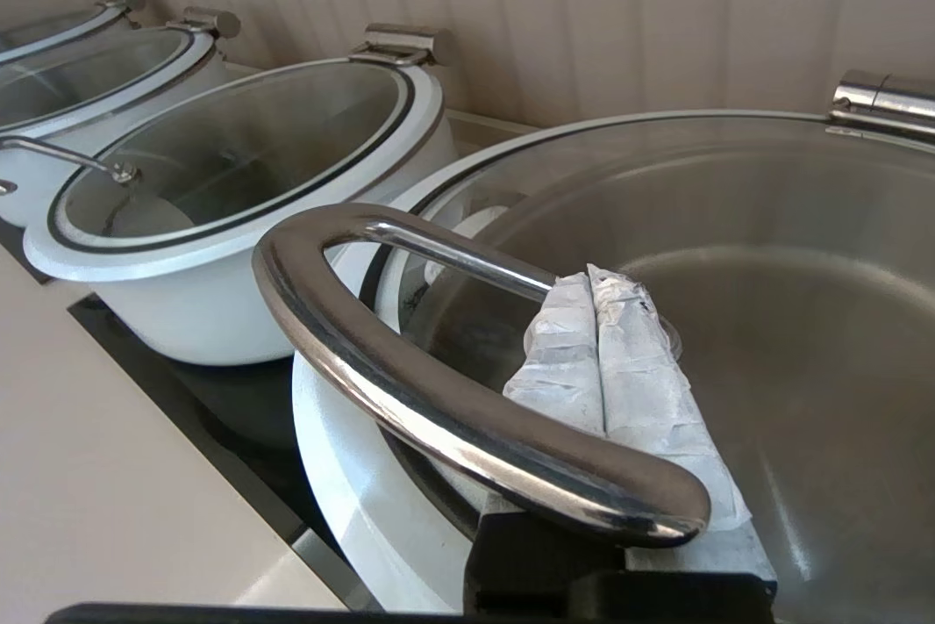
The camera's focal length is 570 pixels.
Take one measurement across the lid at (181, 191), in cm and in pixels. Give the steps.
Actual size ≈ 30.4 cm
Edges: (50, 255), (425, 73)
Size in the image = √((425 − 50)² + (255 − 73)²) = 417 px
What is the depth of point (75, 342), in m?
0.50
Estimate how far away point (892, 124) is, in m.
0.31
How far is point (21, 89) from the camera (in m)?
0.80
